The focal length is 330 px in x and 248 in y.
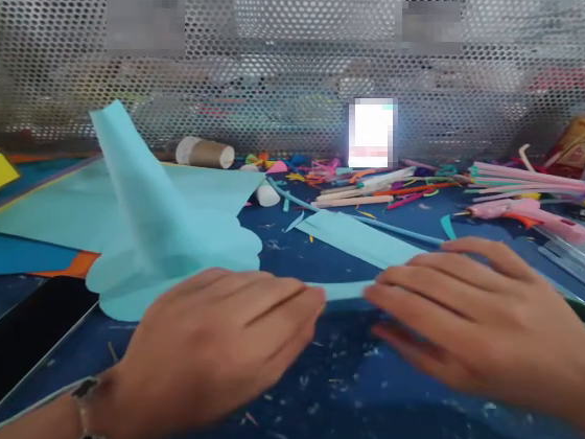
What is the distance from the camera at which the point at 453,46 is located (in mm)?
773

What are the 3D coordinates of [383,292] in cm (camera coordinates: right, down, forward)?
(6.0, 6.0, 22.7)

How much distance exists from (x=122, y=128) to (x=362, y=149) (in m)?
0.376

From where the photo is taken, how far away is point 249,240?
0.408 metres

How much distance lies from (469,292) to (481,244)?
4.6 centimetres

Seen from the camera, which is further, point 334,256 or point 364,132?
point 364,132

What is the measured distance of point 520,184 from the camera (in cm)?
45.2

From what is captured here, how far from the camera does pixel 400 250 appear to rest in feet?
1.333

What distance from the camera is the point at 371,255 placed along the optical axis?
39.9 cm

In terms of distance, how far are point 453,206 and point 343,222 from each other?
0.174m

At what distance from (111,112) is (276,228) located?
276 millimetres

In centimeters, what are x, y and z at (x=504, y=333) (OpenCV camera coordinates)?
(11.6, 8.0, 19.2)

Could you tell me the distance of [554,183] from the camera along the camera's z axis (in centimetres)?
43.9

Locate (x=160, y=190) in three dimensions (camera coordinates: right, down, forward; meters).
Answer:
(-0.107, -0.033, 0.278)

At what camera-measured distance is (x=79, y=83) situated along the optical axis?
893 millimetres

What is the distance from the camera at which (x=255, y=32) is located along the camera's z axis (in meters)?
0.911

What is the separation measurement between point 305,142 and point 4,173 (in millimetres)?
459

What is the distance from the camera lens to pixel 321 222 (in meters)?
0.444

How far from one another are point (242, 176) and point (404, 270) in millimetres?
325
